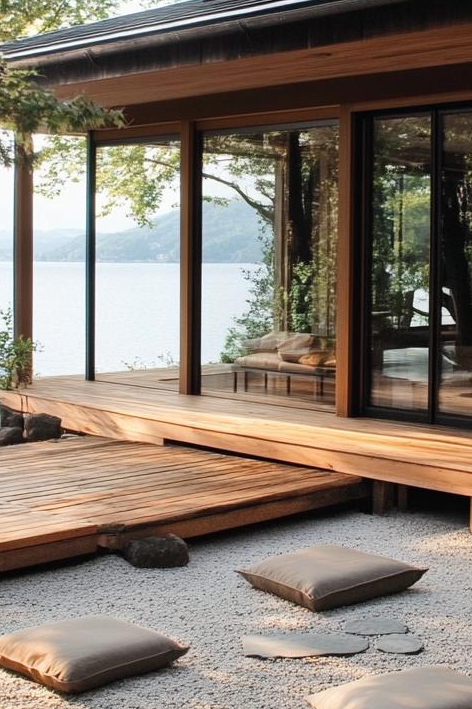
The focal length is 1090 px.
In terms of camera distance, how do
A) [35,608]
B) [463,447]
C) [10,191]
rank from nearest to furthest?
[35,608] < [463,447] < [10,191]

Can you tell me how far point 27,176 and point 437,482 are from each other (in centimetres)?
591

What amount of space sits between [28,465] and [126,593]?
2385 mm

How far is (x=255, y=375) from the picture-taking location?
8.55 meters

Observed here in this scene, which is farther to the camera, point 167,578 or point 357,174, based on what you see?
point 357,174

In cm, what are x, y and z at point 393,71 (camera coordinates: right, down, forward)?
(103, -185, 699)

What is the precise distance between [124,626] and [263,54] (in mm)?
3287

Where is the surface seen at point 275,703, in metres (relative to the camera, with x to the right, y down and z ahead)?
(0.14, 1.17, 3.75)

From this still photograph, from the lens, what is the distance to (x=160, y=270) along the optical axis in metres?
9.38

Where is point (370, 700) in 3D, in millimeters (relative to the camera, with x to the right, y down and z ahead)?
(416, 1063, 3405)

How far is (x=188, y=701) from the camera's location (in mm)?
3752

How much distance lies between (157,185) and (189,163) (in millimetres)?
482

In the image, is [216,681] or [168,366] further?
[168,366]

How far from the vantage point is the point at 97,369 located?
400 inches

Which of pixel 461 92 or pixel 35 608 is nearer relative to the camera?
pixel 35 608

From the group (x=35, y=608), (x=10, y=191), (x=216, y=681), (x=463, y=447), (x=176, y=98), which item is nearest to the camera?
(x=216, y=681)

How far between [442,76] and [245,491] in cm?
290

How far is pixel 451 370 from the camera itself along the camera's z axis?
7133mm

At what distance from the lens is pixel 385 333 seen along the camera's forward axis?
7561mm

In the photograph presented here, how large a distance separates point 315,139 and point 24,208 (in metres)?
3.64

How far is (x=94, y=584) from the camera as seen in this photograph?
5.24 metres

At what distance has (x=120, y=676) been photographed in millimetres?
3926

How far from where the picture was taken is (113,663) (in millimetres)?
3896
